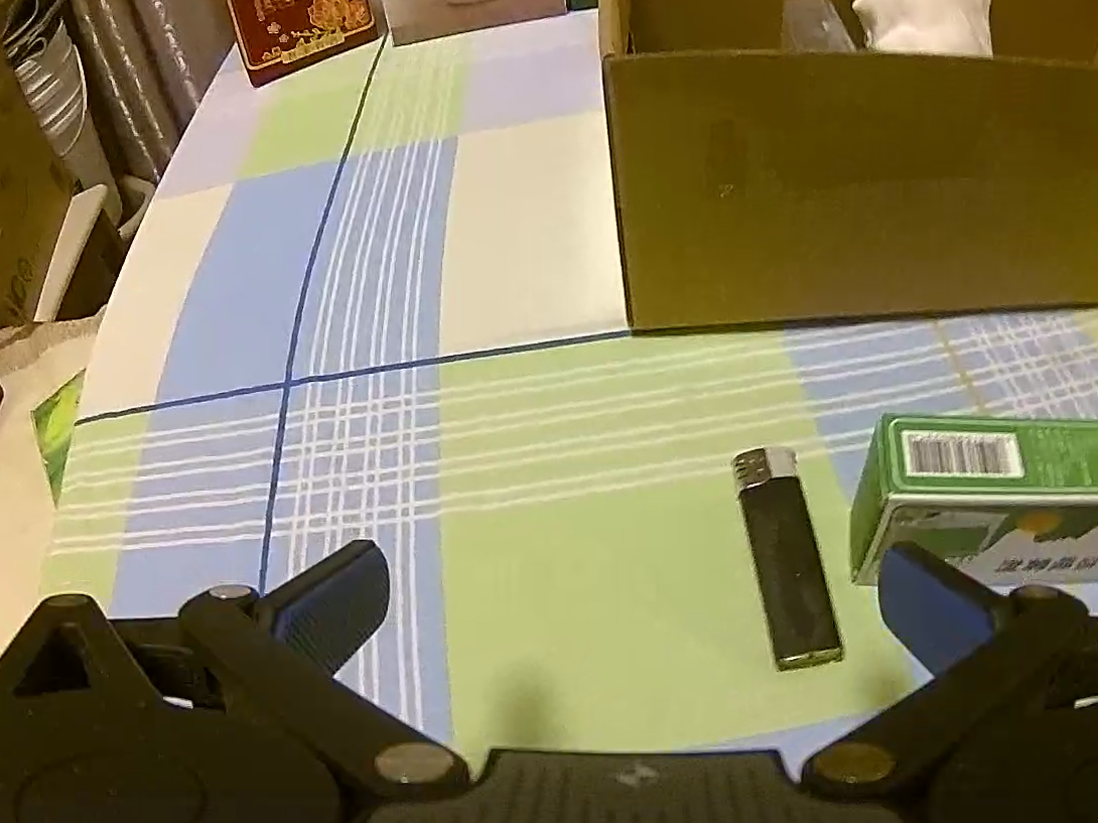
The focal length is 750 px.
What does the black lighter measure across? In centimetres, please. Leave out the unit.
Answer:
2.2
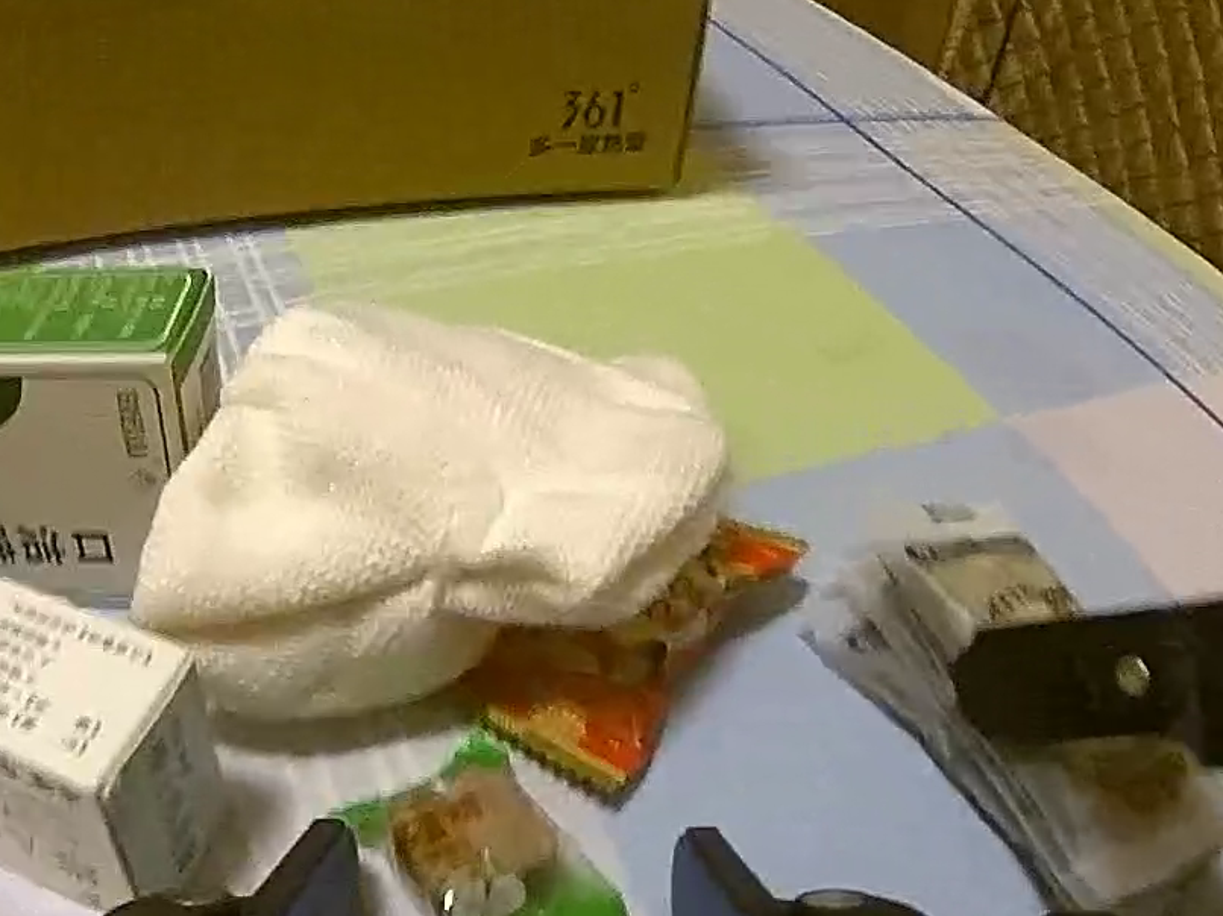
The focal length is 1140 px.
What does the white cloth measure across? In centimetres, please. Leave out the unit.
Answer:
7.9
